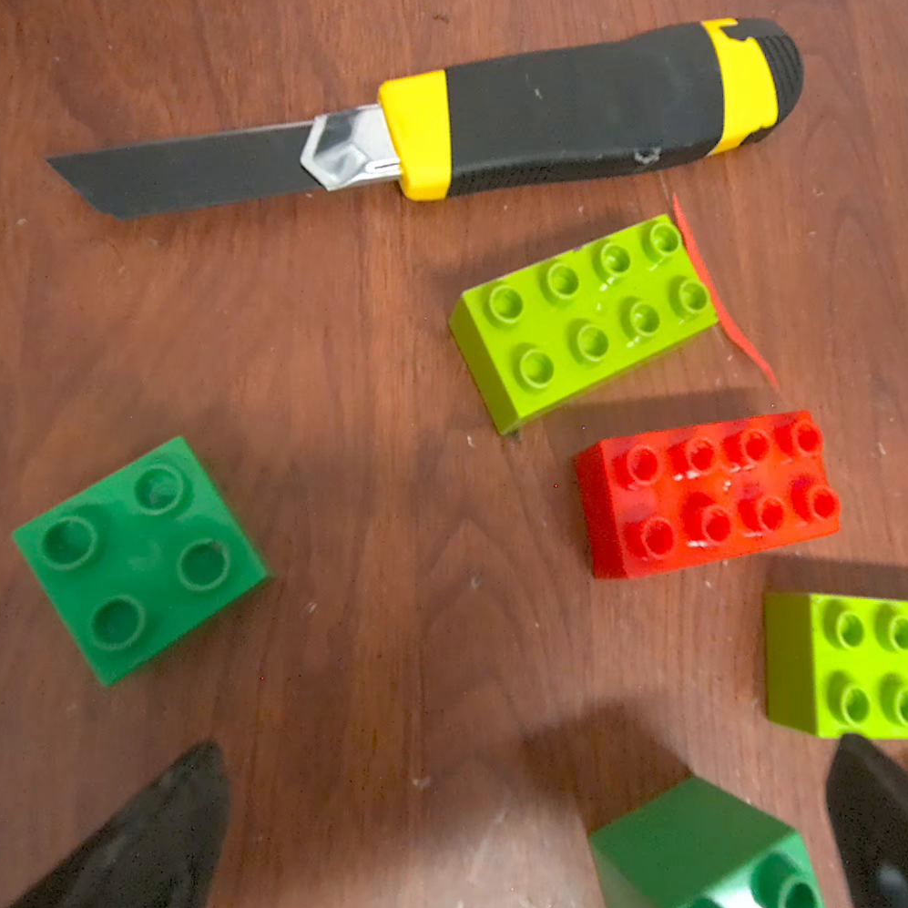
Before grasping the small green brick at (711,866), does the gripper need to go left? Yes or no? No
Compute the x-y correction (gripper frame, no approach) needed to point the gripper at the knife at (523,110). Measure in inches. Translate 0.1 inches to the left and 3.2 inches up.
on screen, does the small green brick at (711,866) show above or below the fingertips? The small green brick at (711,866) appears below the fingertips in the frame.
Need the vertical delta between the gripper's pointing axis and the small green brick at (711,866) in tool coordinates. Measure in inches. Just 1.5 inches down.
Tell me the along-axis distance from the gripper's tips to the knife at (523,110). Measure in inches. Roughly 4.7 inches.
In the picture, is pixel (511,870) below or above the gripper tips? In the picture, pixel (511,870) is below the gripper tips.
